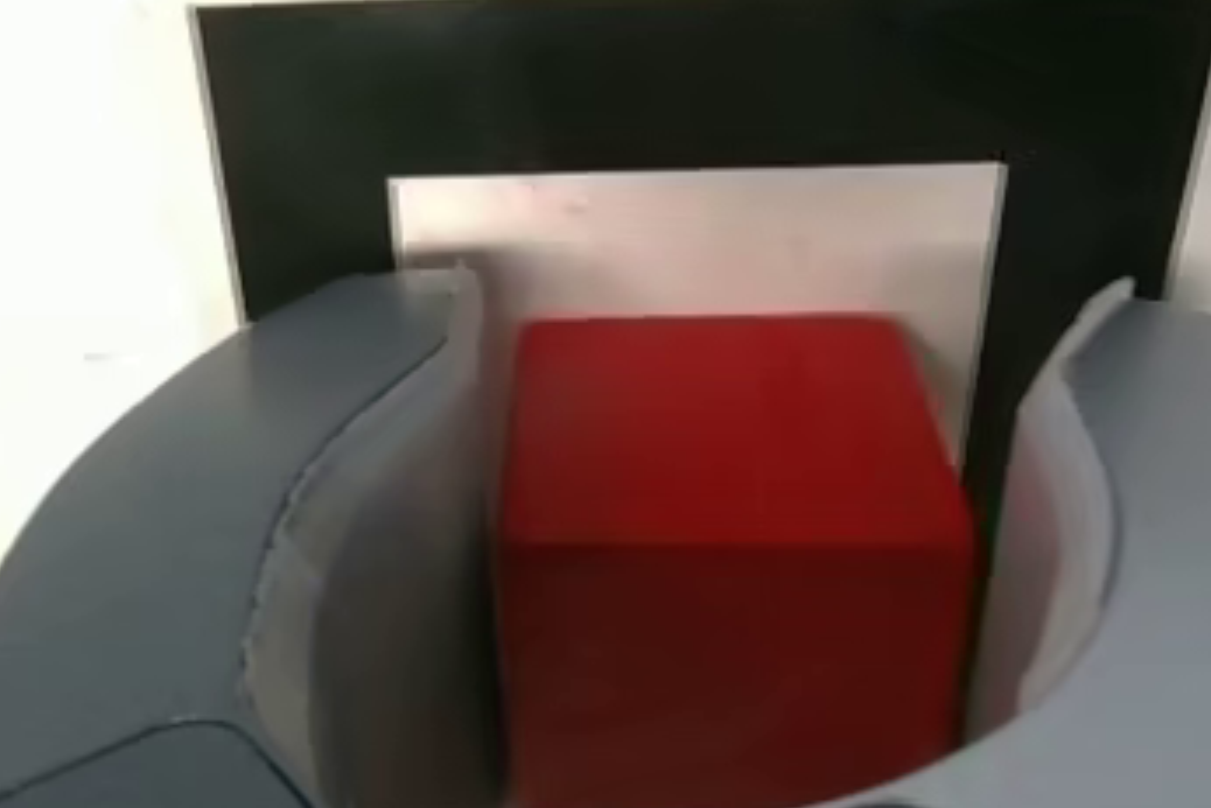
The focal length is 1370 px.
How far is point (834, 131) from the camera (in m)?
0.135
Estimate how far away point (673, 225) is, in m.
0.141
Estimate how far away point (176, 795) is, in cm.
7.1
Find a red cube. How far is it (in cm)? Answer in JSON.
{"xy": [736, 533], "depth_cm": 11.5}
